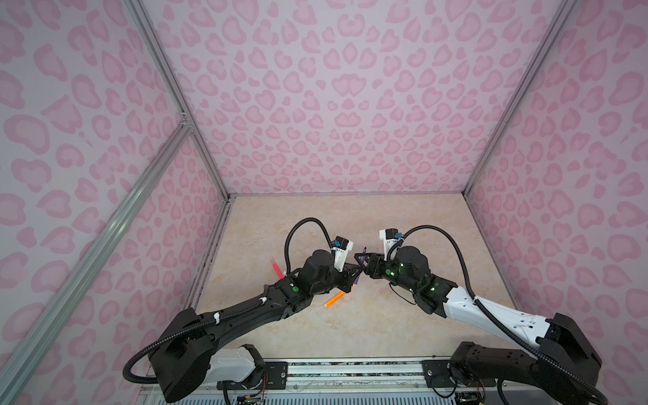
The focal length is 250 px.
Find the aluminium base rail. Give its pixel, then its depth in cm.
(303, 375), 76.2 cm
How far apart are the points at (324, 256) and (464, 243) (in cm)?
71.4
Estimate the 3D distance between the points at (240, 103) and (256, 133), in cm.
12.8
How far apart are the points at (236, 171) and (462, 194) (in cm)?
109.4
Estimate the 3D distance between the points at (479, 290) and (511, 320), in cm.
50.2
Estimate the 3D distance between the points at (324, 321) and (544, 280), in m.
0.740
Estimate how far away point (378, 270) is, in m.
0.697
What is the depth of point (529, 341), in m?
0.438
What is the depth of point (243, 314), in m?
0.492
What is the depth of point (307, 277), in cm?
60.8
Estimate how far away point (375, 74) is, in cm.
86.5
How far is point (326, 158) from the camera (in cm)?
111.7
